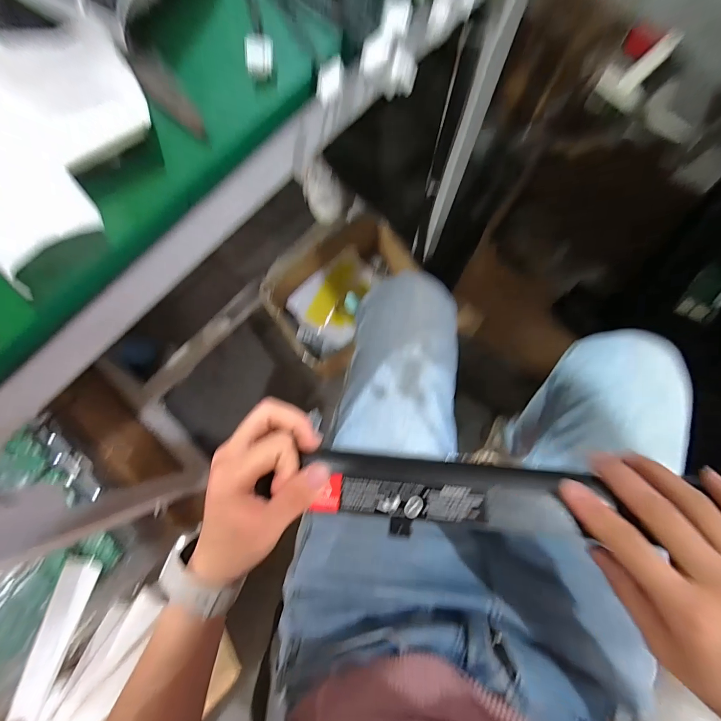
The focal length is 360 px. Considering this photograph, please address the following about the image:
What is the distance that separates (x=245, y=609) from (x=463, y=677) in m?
0.47

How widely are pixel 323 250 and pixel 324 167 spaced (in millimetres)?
211

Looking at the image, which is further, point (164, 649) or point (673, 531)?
point (164, 649)

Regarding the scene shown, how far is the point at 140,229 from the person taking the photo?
0.20 m

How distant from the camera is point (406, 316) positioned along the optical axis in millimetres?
401

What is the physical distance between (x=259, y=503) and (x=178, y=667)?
0.13m

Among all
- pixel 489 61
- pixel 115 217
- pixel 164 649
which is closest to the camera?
pixel 115 217

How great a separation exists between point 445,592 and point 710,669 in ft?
0.60

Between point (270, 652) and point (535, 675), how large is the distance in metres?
0.27

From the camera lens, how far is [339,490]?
0.796 ft

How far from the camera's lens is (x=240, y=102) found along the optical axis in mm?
210

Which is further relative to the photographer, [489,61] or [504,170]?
[504,170]

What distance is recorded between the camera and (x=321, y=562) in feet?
1.19

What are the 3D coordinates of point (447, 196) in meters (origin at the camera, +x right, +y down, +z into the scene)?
(0.149, -0.281, 0.610)

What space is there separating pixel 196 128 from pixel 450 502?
0.906 ft

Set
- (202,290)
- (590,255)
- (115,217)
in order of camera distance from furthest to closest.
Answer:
(202,290) > (590,255) > (115,217)

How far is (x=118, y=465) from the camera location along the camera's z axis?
0.75 metres

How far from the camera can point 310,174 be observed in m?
0.89

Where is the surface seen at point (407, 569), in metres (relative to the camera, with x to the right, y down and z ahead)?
(0.045, 0.197, 0.337)

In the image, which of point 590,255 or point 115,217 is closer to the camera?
point 115,217

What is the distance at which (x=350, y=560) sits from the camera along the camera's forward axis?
35.0cm

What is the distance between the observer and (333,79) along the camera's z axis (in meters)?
0.20

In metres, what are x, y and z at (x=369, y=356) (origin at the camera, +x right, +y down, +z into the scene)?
(0.010, -0.004, 0.402)
